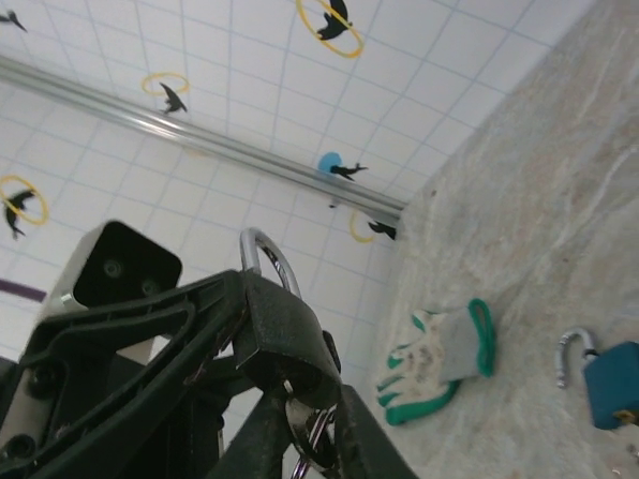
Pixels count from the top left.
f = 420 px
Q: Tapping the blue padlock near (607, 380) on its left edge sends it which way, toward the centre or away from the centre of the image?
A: away from the centre
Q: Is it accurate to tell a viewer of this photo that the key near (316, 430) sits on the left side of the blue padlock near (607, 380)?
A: yes
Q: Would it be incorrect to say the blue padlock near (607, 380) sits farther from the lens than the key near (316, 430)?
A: no
